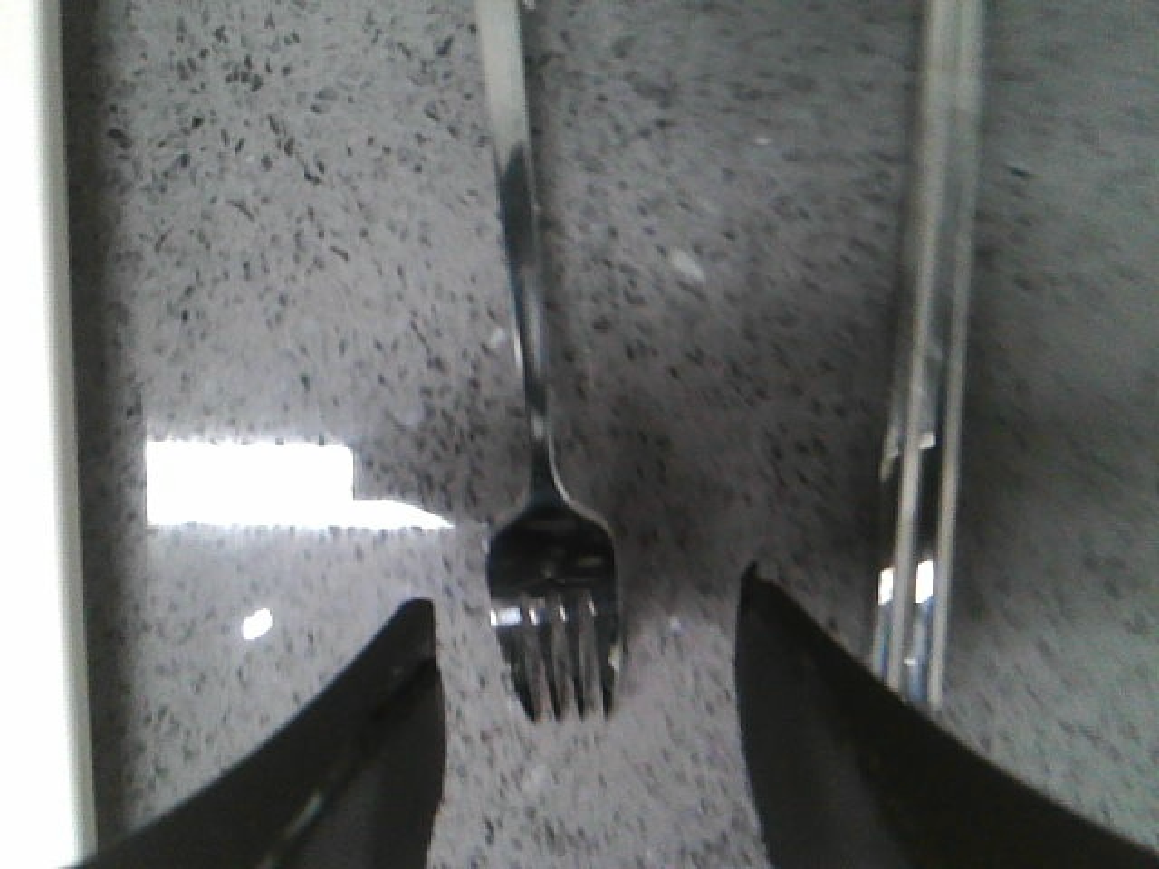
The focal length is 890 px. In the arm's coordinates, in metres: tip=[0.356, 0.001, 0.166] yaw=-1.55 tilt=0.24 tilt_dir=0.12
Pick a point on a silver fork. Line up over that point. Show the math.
Silver fork: pixel (544, 544)
Where the gripper would land: (600, 551)
Error right in the picture ~ -0.011 m
Error up in the picture ~ 0.001 m
Picture right, in the arm's axes = (cos(yaw), sin(yaw)) = (cos(-1.55), sin(-1.55)) = (0.021, -1.000)
Picture up, in the arm's axes = (-sin(yaw), cos(yaw)) = (1.000, 0.021)
Move = error right * picture right + error up * picture up = -0.011 * (0.021, -1.000) + 0.001 * (1.000, 0.021) = (0.001, 0.011) m
Target = tip + move = (0.356, 0.001) + (0.001, 0.011) = (0.357, 0.012) m
Distance to move = sqrt(0.001**2 + 0.011**2) = 0.011 m
Lined up before the move (within 0.02 m)? 0.011 < 0.02, so yes
